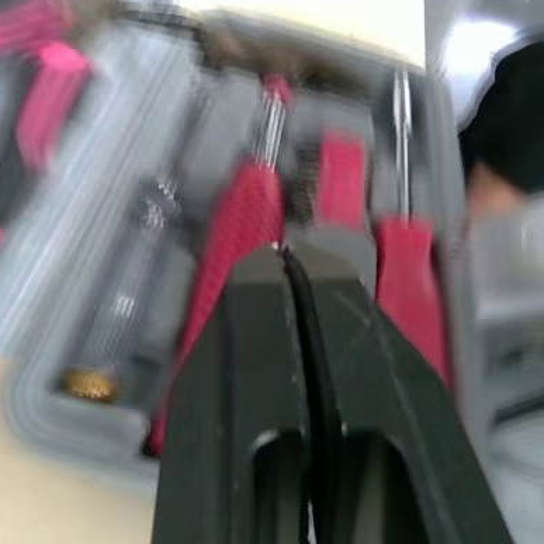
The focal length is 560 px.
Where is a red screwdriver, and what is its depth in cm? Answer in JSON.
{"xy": [408, 297], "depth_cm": 16.4}
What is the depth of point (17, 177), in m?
0.167
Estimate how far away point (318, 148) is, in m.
0.205
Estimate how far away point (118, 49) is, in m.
0.214
